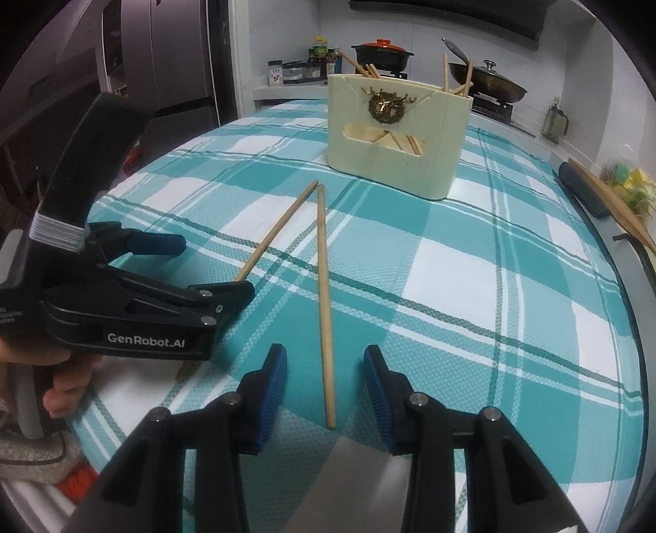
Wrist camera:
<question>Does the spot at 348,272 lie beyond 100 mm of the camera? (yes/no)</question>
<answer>yes</answer>
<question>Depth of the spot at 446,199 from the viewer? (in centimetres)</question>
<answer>25.9 cm</answer>
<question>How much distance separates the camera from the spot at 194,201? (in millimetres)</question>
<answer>256 mm</answer>
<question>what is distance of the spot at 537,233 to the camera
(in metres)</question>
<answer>0.225 m</answer>
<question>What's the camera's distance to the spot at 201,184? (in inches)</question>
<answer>11.2 in</answer>
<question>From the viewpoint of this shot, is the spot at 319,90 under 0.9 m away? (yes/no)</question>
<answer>yes</answer>
